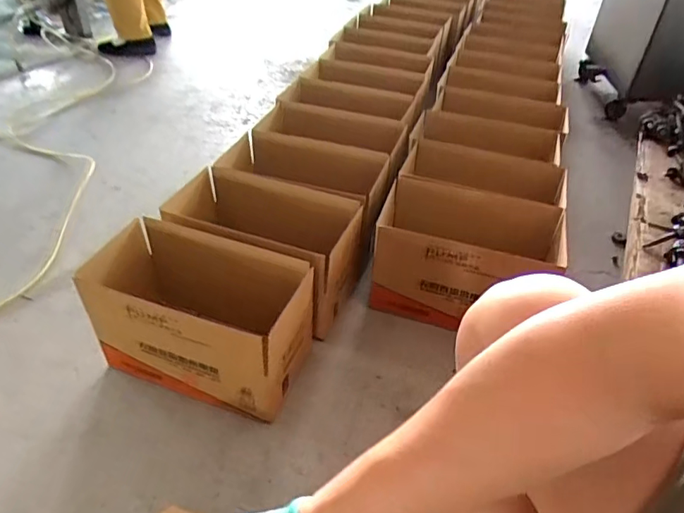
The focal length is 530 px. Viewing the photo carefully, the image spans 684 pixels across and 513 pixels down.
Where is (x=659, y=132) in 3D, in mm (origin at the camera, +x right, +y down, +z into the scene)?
(948, -369, 1568)

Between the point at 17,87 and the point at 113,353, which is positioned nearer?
the point at 113,353

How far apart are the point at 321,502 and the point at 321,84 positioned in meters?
1.201

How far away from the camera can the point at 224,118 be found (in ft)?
5.466

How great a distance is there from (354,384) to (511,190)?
0.594 meters

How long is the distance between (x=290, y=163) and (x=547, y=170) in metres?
0.577

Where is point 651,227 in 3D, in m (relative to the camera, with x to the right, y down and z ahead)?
(0.706, -0.067, 1.196)

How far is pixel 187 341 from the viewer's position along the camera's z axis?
31.59 inches

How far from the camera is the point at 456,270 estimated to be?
0.959m

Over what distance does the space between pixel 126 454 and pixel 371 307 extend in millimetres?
508

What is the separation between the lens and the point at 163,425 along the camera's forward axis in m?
0.866

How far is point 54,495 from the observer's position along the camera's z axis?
75.9 centimetres

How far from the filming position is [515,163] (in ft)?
3.707

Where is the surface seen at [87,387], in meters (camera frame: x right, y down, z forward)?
(-0.444, 0.229, 0.914)

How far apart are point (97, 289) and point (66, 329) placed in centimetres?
27.0

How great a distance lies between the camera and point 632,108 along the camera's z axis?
2047mm

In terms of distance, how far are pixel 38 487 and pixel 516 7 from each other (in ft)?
5.965

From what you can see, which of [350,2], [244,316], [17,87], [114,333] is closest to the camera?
[114,333]

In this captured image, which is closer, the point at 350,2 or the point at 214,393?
the point at 214,393

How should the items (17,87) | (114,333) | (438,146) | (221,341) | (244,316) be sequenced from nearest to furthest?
1. (221,341)
2. (114,333)
3. (244,316)
4. (438,146)
5. (17,87)

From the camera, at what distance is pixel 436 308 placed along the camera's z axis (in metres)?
1.030

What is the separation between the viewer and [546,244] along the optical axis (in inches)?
42.94

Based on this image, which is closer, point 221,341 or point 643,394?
point 643,394
